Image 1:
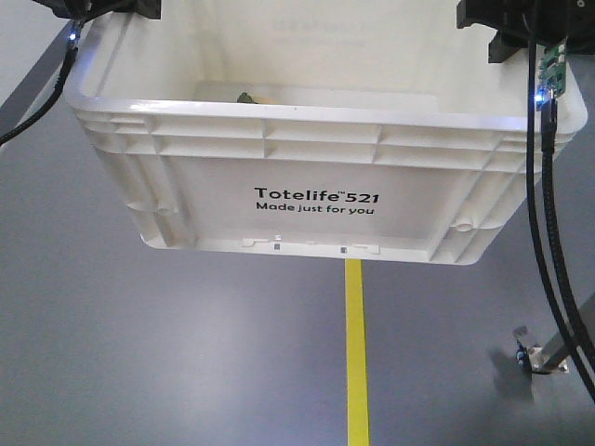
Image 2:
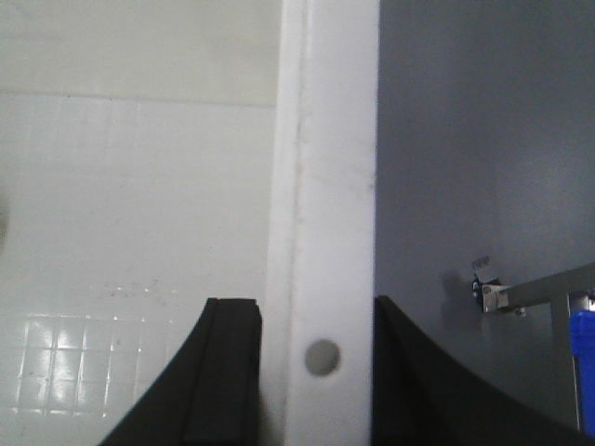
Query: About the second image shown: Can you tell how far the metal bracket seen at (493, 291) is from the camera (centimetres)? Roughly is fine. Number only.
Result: 115
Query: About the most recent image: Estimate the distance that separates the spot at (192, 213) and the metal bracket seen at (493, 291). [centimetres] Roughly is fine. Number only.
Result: 103
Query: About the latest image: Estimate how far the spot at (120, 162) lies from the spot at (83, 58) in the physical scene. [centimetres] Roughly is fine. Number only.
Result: 7
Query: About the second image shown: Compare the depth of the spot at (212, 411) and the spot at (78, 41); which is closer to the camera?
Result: spot at (212, 411)
